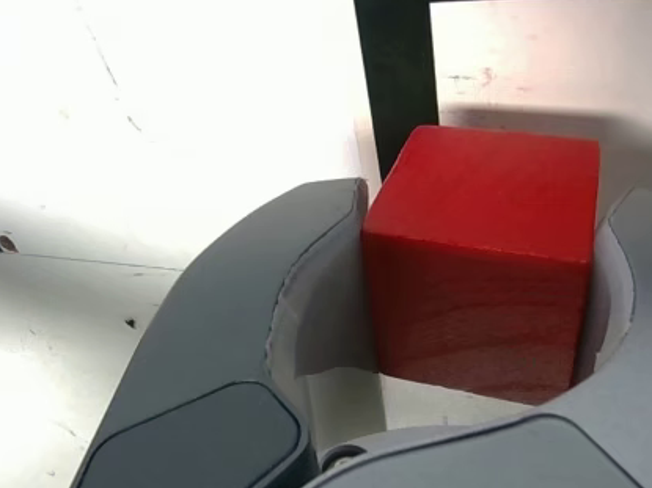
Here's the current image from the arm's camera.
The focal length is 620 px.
What would a ruler say the red cube @ [484, 261] is, lengthwise? (Unit: centimeters) Format: JSON Answer: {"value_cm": 5.3}
2cm wide hole, the red cube @ [484, 261] pass or not
Format: JSON Answer: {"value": false}
How far is the red cube @ [484, 261] from me, looking through this camera? (Unit: centimeters) Format: JSON Answer: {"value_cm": 10.2}
